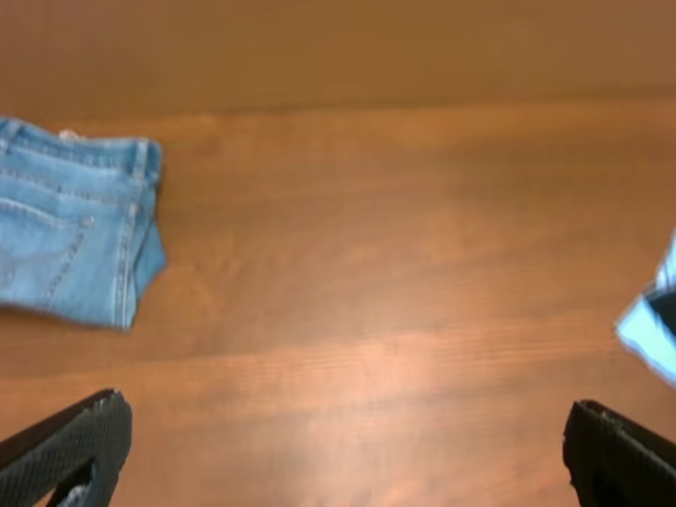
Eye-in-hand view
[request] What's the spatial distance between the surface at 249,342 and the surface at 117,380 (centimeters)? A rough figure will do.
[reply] 15 centimeters
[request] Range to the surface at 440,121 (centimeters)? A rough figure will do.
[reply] 72 centimeters
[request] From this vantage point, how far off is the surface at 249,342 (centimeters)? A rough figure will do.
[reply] 54 centimeters
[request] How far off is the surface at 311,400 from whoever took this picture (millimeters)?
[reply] 511 millimeters
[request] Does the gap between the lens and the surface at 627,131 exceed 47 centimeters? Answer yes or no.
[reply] yes
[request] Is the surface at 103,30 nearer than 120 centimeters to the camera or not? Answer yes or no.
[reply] yes
